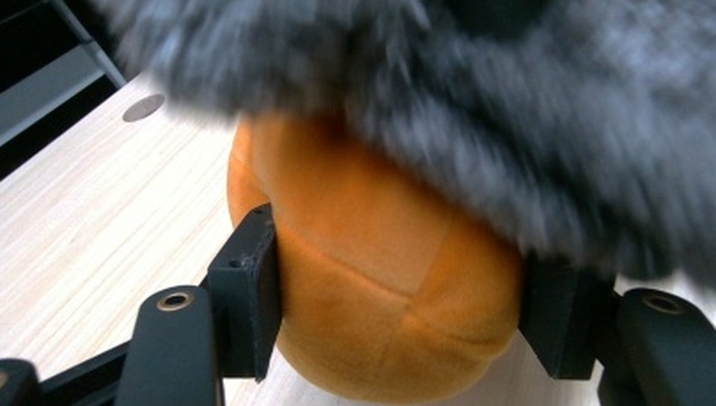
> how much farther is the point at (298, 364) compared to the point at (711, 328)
0.029 m.
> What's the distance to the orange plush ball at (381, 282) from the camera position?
About 0.074 m.
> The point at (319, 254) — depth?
The depth is 0.078 m.
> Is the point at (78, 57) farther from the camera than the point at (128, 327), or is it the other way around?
I think the point at (78, 57).
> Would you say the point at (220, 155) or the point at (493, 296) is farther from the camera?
The point at (220, 155) is more distant.
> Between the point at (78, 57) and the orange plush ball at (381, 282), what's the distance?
About 2.175 m.
